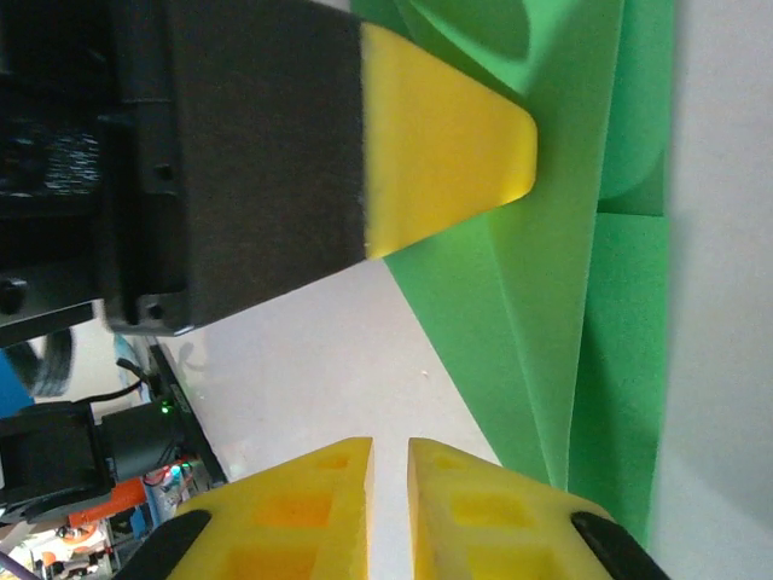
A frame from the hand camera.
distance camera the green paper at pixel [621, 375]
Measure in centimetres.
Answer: 9.7
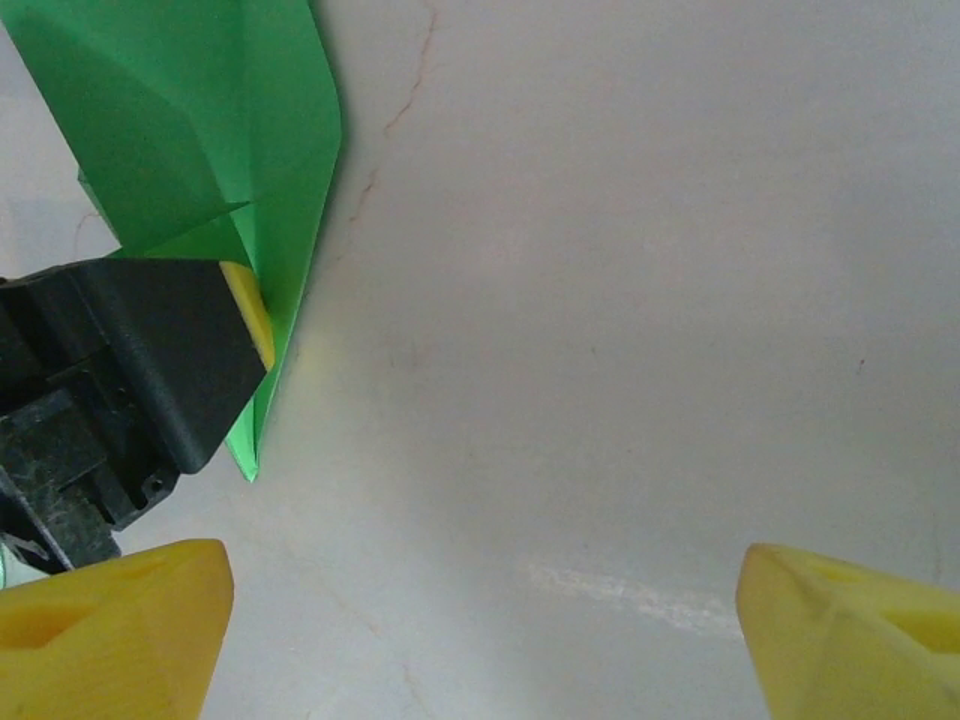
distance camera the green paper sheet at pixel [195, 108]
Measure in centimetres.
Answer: 19.5
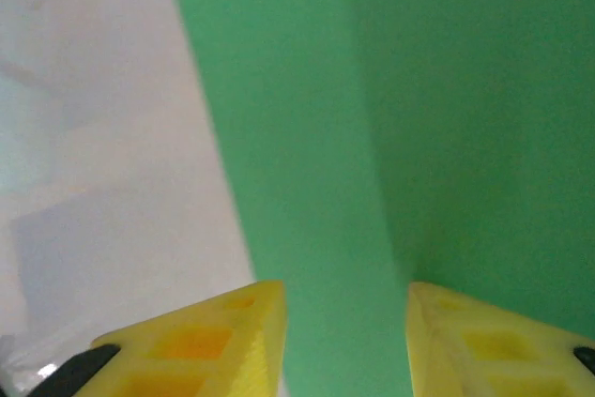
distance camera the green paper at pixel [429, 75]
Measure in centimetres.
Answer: 8.0
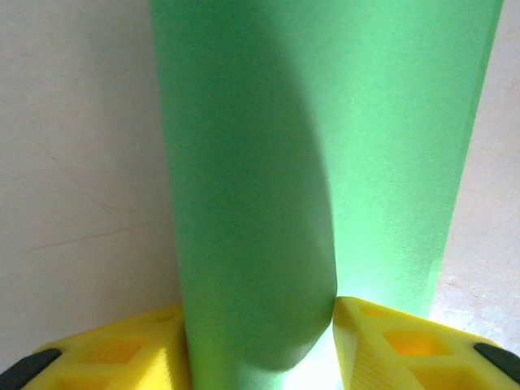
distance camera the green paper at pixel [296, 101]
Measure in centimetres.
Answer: 6.5
